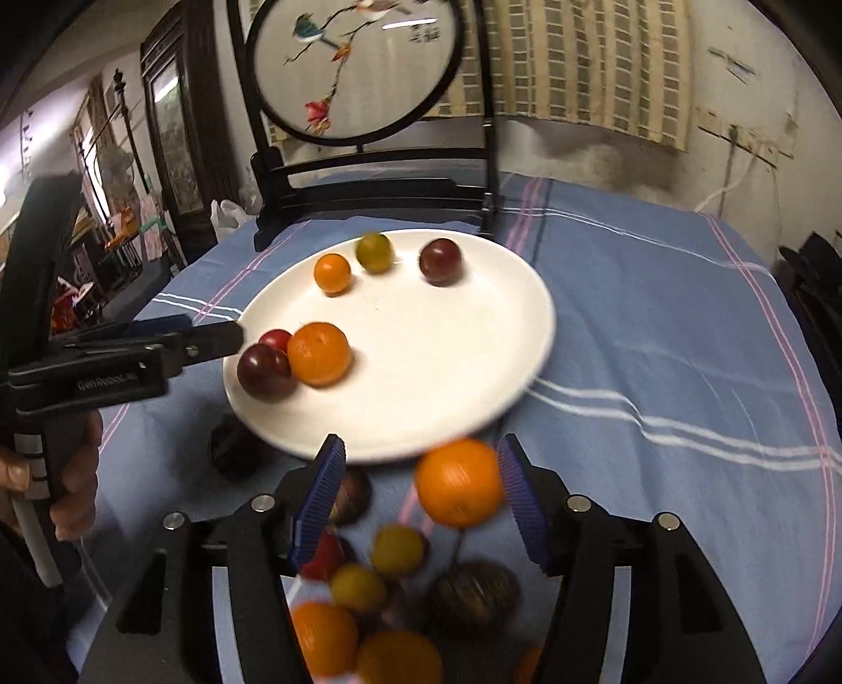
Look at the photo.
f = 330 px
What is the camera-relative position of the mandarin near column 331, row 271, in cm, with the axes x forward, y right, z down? (28.5, -8.4, -8.0)
